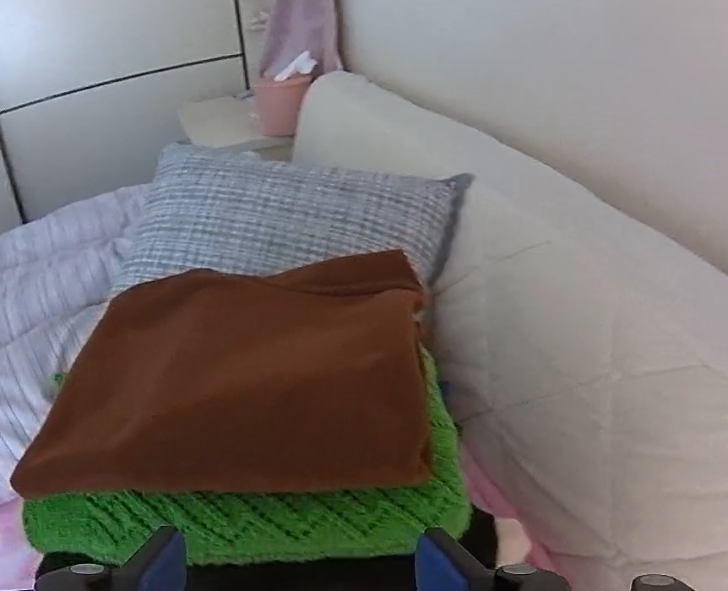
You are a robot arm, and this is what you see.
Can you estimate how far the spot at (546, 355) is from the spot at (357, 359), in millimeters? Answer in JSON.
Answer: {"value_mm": 279}
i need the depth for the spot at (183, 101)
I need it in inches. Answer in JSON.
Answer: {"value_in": 74.5}
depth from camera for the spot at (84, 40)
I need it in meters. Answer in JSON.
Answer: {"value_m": 1.687}
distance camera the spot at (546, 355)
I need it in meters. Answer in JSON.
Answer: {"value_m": 0.569}
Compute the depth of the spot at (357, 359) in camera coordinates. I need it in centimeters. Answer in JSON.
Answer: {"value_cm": 35.1}
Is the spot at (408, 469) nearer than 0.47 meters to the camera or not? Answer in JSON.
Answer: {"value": true}
